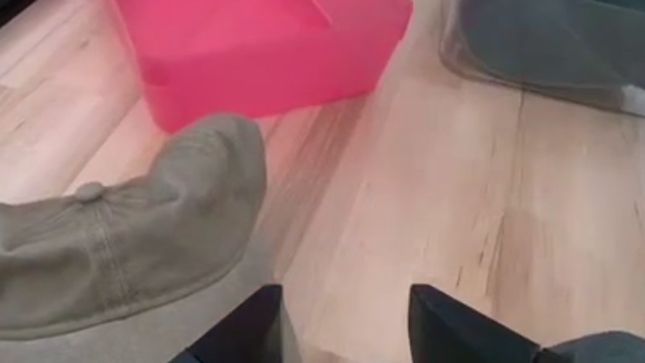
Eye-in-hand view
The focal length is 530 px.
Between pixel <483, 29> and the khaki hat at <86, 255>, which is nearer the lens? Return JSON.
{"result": "khaki hat at <86, 255>"}

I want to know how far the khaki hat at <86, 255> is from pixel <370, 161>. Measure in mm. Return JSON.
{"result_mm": 206}

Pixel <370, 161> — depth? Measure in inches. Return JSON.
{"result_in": 14.0}

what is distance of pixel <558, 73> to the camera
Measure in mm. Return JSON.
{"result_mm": 423}

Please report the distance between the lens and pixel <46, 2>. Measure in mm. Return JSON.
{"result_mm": 423}

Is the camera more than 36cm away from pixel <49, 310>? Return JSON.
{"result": false}

